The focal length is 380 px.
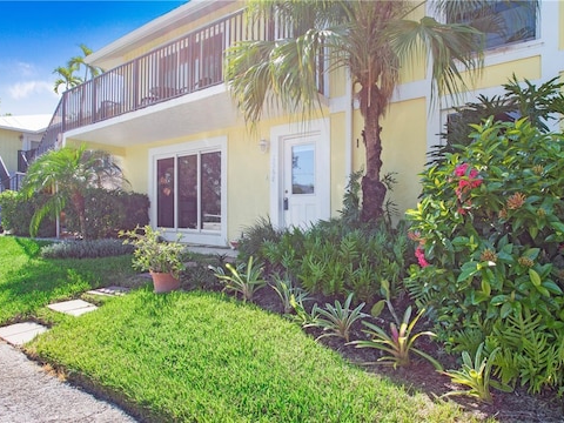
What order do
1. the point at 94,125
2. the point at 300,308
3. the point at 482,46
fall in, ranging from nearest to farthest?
the point at 300,308 < the point at 482,46 < the point at 94,125

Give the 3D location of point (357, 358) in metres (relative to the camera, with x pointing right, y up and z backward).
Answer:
(0.60, -1.15, -2.95)

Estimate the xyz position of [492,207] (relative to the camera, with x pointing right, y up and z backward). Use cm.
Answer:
(140, 3, -245)

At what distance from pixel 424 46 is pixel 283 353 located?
358cm

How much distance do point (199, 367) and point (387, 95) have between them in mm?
4517

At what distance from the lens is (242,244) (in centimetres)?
530

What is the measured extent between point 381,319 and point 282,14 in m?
4.07

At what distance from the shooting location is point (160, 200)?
35.3 ft

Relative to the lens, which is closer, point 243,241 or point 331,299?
point 331,299

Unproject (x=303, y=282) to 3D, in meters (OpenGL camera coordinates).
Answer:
(0.24, -0.76, -4.06)

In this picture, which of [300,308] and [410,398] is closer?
[410,398]

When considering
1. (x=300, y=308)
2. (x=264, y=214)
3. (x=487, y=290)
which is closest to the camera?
(x=487, y=290)

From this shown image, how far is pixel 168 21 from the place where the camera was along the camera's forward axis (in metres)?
9.90

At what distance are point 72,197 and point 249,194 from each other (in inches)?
162

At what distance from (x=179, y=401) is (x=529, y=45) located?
580cm

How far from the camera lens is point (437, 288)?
2638 mm

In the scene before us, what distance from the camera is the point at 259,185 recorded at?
820 cm

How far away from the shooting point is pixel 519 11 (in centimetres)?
513

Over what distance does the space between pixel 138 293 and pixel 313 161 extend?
3935 mm

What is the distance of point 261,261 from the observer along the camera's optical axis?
4982 millimetres

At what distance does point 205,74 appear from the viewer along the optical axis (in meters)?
7.20

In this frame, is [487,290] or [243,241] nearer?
[487,290]

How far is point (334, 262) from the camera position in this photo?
4011 millimetres
